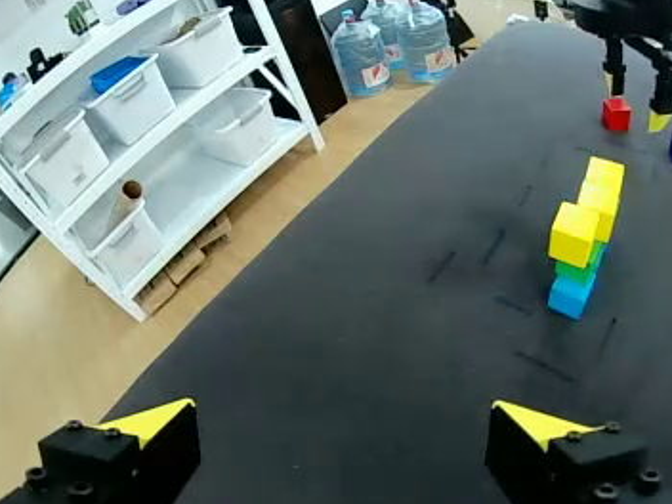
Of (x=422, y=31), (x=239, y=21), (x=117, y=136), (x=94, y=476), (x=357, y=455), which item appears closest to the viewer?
(x=94, y=476)

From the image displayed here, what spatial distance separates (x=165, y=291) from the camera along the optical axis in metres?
1.49

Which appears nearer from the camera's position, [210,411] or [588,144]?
[210,411]

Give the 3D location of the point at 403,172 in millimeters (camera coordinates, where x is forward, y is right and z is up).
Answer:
(457, 79, 92)

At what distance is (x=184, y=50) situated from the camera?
121.1 centimetres

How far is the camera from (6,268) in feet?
7.16

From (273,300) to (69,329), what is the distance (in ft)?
5.60

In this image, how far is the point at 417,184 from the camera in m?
0.44

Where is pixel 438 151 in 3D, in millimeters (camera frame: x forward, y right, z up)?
(464, 123, 121)

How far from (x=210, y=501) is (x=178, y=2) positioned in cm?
187.3

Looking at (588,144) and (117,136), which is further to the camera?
(117,136)

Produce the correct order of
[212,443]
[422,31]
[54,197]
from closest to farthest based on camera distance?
[212,443] < [54,197] < [422,31]

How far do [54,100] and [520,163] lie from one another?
5.394 ft

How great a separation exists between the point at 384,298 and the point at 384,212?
0.357 ft

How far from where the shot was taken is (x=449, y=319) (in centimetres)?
32.3

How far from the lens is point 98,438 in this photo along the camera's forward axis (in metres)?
0.07

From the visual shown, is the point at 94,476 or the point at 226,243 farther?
the point at 226,243

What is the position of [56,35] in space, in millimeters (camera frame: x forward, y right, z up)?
(1126, -1102, 860)

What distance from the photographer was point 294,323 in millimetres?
367

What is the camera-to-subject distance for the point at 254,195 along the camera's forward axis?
5.640 feet

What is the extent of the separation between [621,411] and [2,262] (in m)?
3.26

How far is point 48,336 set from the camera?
5.202 feet

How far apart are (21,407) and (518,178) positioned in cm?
208.5
